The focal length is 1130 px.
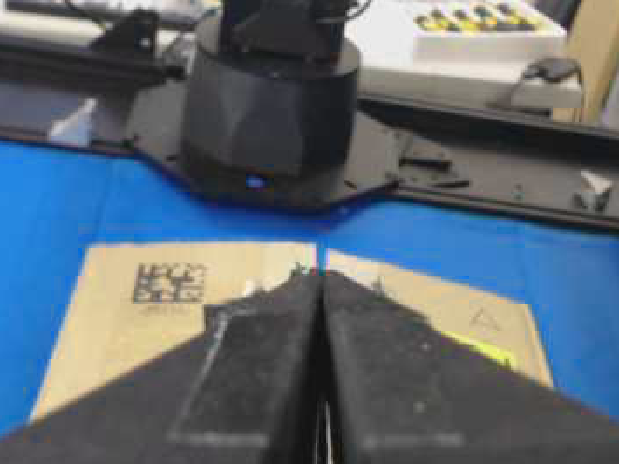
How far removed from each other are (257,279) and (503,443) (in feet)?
1.333

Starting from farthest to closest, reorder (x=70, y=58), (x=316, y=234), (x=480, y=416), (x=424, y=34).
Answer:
1. (x=424, y=34)
2. (x=70, y=58)
3. (x=316, y=234)
4. (x=480, y=416)

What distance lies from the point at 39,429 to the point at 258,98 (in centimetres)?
69.4

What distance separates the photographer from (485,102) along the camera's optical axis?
48.21 inches

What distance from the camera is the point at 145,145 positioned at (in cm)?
83.1

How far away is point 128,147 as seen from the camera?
0.838 meters

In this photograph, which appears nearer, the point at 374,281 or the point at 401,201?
the point at 374,281

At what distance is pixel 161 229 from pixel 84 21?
488 mm

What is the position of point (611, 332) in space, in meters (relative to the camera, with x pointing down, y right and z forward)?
(0.066, 0.199, 0.745)

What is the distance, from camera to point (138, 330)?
1.521 ft

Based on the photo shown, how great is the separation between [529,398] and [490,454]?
0.77 inches

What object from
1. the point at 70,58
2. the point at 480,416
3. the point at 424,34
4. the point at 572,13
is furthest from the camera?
the point at 572,13

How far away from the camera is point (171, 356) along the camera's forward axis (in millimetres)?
123

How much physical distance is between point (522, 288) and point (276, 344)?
0.680 meters

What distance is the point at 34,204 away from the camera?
764mm

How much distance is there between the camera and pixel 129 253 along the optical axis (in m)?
0.515

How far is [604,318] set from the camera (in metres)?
0.760

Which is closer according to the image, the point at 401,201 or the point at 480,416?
the point at 480,416

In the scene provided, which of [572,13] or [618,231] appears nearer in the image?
[618,231]

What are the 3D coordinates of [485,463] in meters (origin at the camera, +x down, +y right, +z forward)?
(0.018, 0.014, 0.088)

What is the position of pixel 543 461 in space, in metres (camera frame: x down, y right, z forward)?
(0.019, 0.019, 0.091)

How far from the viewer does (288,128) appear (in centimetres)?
79.8

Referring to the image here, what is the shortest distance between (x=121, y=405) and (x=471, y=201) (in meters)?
0.770
